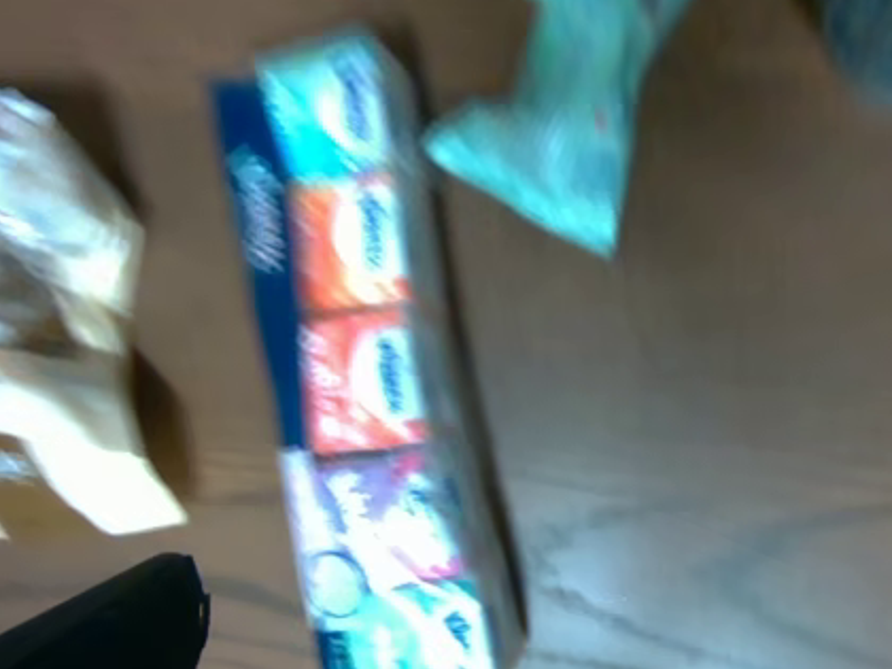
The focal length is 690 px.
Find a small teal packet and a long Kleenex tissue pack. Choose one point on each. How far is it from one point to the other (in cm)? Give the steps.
Small teal packet: pixel (538, 147), depth ≈ 28.0 cm
Long Kleenex tissue pack: pixel (402, 563), depth ≈ 26.7 cm
Difference in the image plane ≈ 17.4 cm
Depth difference = 28.0 - 26.7 = 1.3 cm
Straight-line distance = sqrt(difference in the image plane^2 + depth difference^2) = sqrt(17.4^2 + 1.3^2) = 17.4 cm
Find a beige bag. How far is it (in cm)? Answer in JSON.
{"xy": [20, 264], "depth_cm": 31.2}
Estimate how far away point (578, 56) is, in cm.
27.2
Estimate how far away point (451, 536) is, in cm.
26.8
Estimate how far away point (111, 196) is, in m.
0.321
